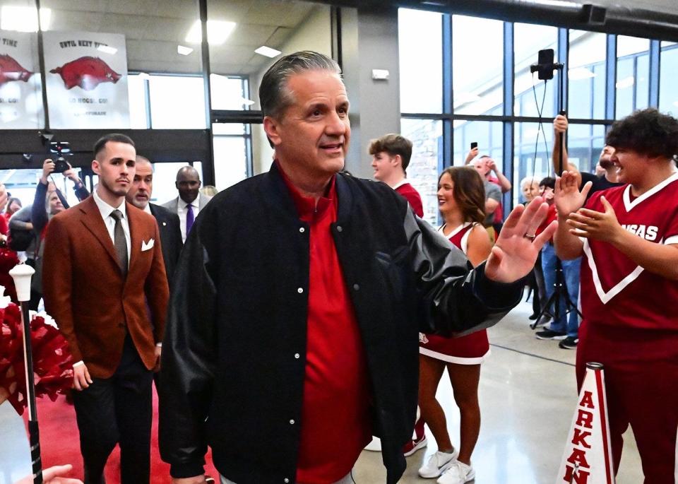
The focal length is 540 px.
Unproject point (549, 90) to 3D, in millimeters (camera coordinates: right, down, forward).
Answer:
(3598, -2591, 9156)

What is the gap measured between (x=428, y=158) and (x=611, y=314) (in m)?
6.54

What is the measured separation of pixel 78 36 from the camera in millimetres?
6078

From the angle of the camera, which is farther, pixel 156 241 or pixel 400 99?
pixel 400 99

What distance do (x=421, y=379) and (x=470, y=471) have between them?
0.52 m

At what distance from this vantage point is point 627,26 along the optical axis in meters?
7.76

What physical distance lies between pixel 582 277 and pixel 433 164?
6402 millimetres

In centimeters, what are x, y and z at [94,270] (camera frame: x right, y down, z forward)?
(-100, 12, 221)

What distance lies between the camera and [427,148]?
8297 mm

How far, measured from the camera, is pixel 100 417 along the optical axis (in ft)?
7.21

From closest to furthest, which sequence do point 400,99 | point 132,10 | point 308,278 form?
point 308,278, point 132,10, point 400,99

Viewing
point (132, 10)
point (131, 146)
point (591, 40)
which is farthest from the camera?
point (591, 40)

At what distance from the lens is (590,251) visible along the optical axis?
207 cm

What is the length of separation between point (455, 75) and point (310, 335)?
7813 millimetres

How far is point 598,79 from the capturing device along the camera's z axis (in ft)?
32.3

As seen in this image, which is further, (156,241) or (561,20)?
(561,20)

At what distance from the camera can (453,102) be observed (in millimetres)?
8305

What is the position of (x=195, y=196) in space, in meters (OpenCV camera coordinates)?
(-1.07, -0.34, 3.98)

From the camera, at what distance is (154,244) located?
8.09 feet

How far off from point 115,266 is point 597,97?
9859 millimetres

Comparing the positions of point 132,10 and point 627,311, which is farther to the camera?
point 132,10

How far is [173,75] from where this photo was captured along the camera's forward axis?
6594 millimetres

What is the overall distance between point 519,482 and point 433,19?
279 inches
